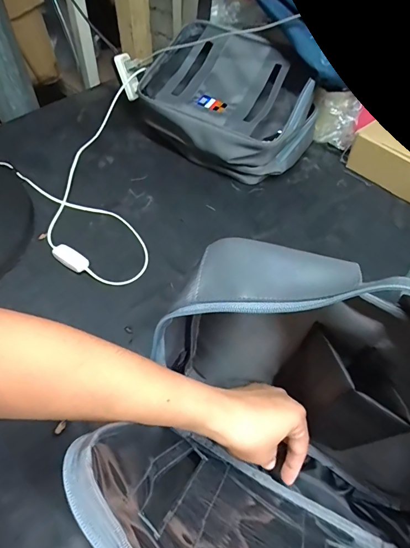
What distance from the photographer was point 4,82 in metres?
0.95

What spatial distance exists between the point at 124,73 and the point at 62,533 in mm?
718

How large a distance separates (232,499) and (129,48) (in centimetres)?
112.2

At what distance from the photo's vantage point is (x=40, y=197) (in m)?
0.60

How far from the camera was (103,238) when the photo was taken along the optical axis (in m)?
0.56

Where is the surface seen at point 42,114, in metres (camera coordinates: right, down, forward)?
(-0.336, -0.329, 0.753)

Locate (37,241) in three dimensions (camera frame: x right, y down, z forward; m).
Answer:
(-0.252, -0.049, 0.547)

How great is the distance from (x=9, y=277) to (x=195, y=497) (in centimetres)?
39.0

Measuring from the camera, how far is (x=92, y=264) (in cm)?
53.3

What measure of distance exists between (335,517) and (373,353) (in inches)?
7.21

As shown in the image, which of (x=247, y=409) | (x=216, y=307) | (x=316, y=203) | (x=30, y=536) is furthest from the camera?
(x=316, y=203)

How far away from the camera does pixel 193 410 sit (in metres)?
0.27

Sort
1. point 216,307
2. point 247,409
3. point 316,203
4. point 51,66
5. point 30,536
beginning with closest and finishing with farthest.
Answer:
1. point 216,307
2. point 247,409
3. point 30,536
4. point 316,203
5. point 51,66

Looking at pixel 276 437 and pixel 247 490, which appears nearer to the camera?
pixel 276 437

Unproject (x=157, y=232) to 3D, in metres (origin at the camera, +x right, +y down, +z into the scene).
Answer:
(-0.075, -0.065, 0.572)

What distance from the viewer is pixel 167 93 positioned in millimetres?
655

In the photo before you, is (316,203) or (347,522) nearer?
(347,522)

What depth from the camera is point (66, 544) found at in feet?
1.09

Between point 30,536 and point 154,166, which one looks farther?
point 154,166

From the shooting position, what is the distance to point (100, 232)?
0.58m

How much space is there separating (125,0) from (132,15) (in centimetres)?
3.7

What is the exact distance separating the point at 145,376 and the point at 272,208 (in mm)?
444

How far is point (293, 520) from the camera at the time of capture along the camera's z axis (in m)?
0.33
